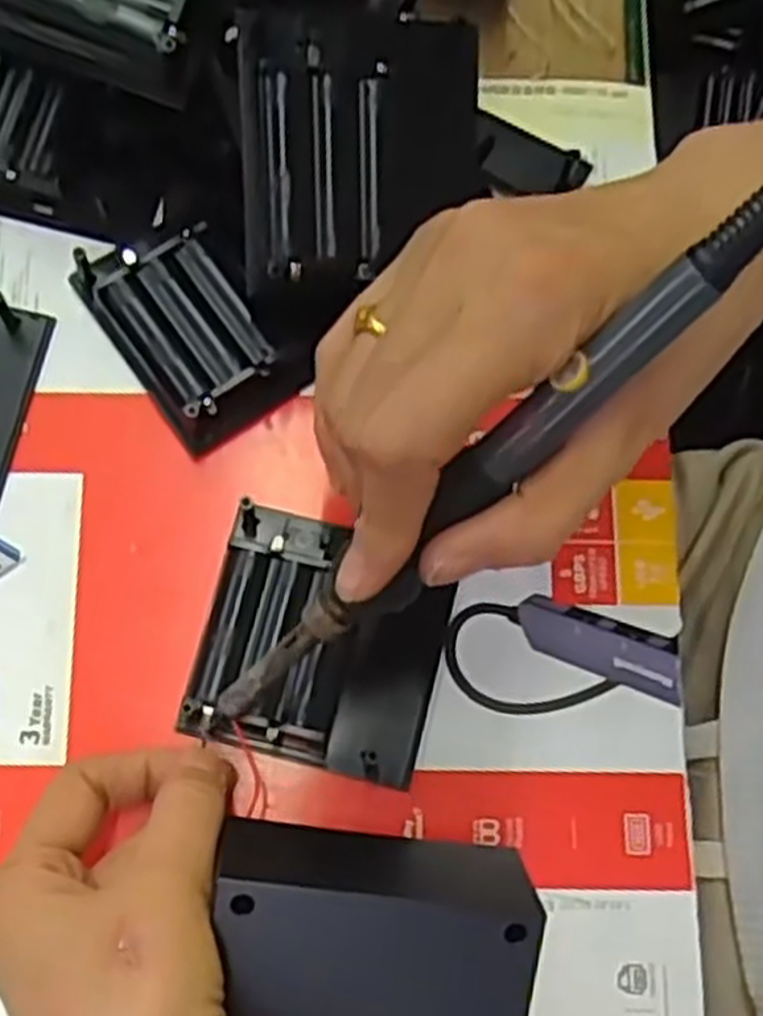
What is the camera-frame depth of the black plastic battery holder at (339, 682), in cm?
32.6
